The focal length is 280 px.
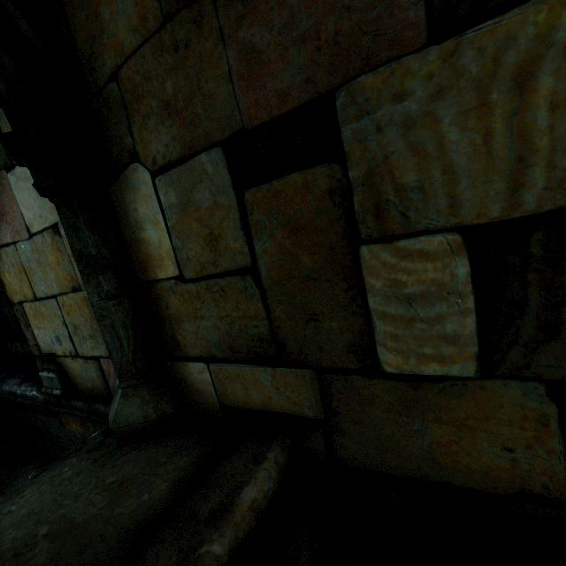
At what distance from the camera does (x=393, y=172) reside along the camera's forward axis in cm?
68

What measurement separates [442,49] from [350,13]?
0.73 feet

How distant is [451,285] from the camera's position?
69 cm

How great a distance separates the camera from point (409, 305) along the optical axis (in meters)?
0.75

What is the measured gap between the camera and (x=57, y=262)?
1526mm

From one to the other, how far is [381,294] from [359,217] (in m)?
0.22

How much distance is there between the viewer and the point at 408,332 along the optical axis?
2.51 ft

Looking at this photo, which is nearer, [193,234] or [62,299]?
[193,234]

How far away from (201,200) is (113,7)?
0.68m

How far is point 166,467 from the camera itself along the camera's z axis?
1.01 m

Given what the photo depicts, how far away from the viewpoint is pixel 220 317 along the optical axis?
1076 mm

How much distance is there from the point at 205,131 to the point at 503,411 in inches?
45.0

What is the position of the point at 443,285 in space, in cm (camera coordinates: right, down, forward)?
(39, 1, 70)

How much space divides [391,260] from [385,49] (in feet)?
1.55

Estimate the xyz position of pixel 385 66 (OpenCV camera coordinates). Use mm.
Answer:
(228, -484, 633)

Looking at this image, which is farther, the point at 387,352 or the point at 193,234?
the point at 193,234

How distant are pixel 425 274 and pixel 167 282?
95 centimetres

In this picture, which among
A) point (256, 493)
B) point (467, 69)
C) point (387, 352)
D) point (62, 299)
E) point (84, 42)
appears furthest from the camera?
point (62, 299)

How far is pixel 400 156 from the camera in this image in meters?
0.67

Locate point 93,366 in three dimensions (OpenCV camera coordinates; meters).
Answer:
(-1.11, 0.49, 1.66)

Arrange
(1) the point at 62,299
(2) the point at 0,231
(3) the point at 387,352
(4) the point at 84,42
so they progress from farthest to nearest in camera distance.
(2) the point at 0,231 → (1) the point at 62,299 → (4) the point at 84,42 → (3) the point at 387,352

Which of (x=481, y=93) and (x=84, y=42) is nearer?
(x=481, y=93)

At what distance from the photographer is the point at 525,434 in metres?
0.70
